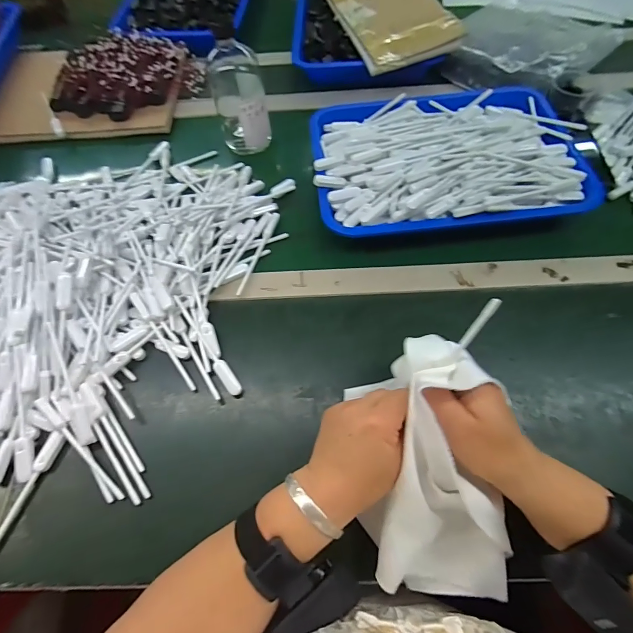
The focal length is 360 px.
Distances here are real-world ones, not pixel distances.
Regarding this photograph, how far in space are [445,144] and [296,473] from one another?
462 millimetres

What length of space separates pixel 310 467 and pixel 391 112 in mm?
518

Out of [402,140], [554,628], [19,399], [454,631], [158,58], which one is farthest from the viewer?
[158,58]

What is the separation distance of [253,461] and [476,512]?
0.218 meters

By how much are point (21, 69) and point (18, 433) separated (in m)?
0.757

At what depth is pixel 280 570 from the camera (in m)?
0.263

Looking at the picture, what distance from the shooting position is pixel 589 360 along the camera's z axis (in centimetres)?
40.8

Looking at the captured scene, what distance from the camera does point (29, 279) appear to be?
428 millimetres

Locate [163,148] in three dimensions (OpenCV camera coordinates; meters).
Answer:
(-0.254, -0.279, 0.602)

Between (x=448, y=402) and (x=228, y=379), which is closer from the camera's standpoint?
(x=448, y=402)

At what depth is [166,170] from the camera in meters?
0.576

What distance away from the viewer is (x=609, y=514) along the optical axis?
0.864ft

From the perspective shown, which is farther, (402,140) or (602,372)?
(402,140)

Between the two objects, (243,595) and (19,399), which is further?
(19,399)

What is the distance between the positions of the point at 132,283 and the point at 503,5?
0.936m

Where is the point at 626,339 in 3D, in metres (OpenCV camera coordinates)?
(0.352, 0.026, 0.411)

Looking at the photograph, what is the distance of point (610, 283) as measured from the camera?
1.462 ft

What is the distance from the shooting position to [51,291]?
420 millimetres

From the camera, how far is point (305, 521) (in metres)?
0.273

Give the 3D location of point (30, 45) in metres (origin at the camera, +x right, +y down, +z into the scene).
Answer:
(-0.623, -0.590, 0.791)

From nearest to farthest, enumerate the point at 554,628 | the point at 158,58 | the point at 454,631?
the point at 454,631 < the point at 554,628 < the point at 158,58

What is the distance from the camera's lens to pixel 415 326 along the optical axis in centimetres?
42.6

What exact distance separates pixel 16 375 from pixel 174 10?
781 millimetres
